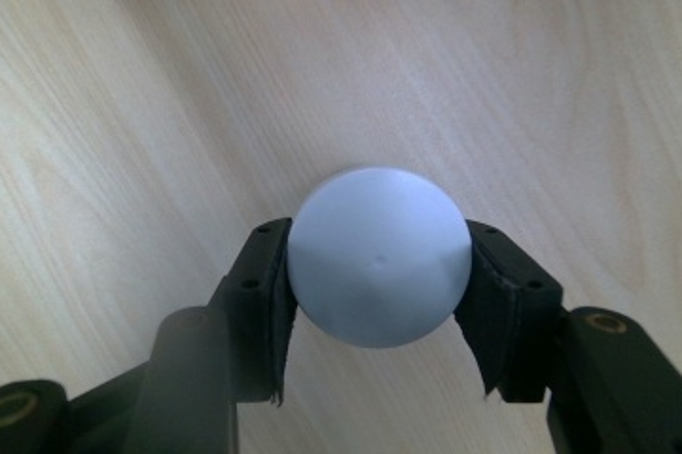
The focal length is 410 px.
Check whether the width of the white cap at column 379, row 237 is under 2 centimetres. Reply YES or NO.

NO

